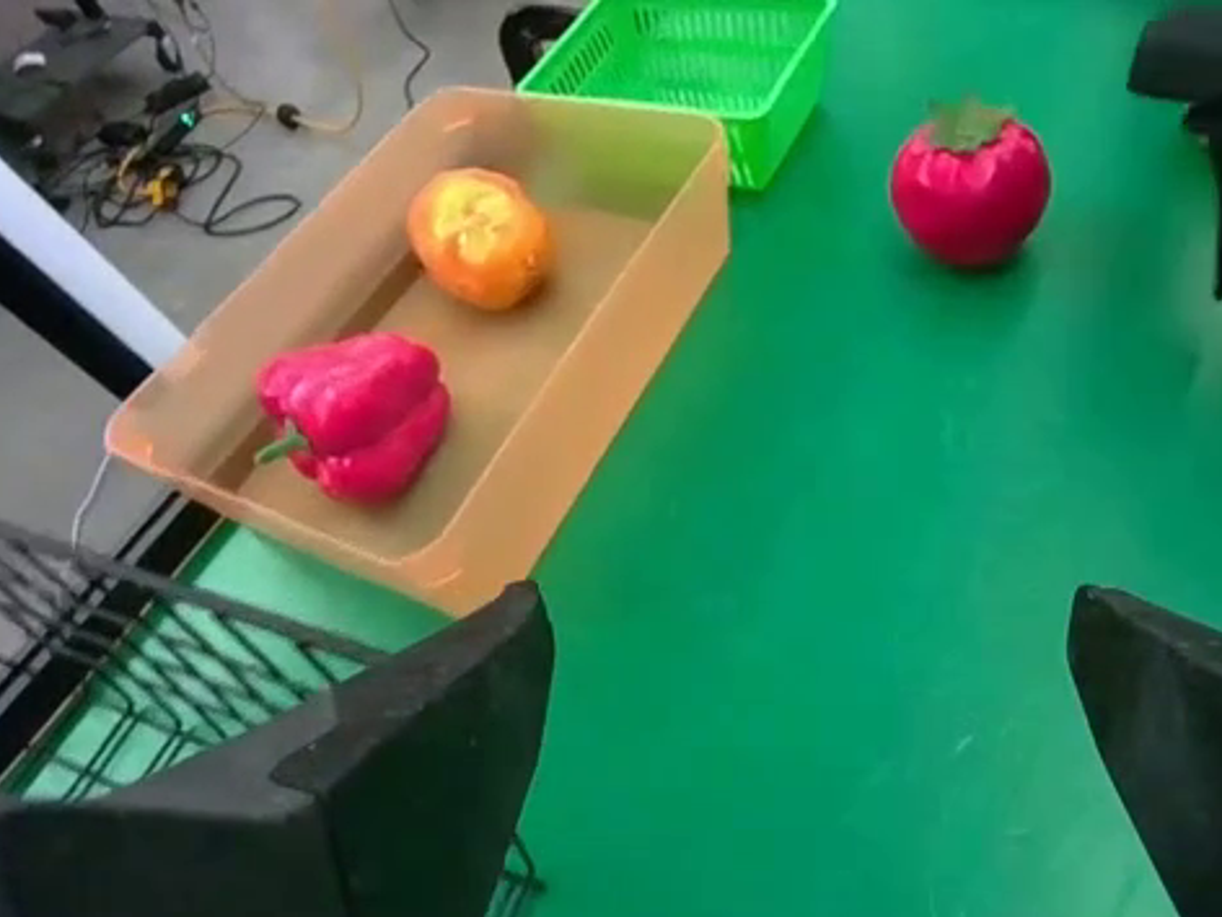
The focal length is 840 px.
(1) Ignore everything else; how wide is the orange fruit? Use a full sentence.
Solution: The orange fruit measures 2.5 in across.
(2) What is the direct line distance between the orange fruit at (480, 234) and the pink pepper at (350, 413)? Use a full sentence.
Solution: A string stretched from the orange fruit to the pink pepper would measure 4.4 in.
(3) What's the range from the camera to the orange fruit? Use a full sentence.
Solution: Looking through the camera, the orange fruit is about 15.7 in away.
